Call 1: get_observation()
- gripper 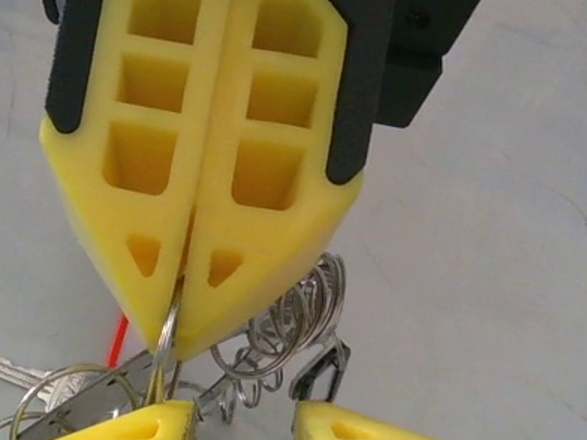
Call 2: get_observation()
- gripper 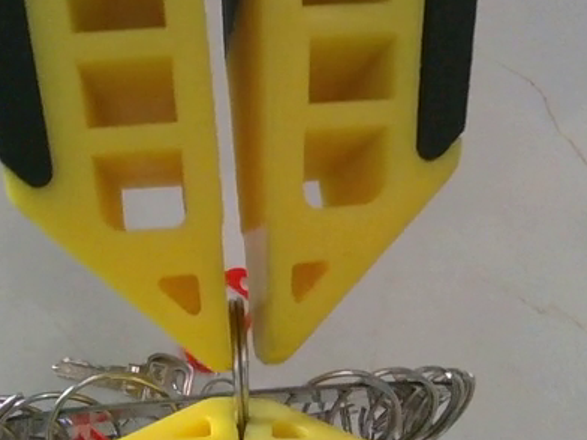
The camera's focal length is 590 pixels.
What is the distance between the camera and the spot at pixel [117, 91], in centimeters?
7.2
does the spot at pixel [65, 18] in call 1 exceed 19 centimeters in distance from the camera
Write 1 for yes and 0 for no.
0
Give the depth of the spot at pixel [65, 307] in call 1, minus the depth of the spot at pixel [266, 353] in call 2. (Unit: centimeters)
16.5
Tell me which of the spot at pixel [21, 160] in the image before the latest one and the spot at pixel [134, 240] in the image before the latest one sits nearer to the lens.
spot at pixel [134, 240] in the image before the latest one
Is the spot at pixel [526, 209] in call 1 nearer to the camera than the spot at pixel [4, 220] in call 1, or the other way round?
spot at pixel [4, 220] in call 1
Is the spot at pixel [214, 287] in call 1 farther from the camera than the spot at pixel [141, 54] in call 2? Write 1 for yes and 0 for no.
1
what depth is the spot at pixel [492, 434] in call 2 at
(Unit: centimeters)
25.9
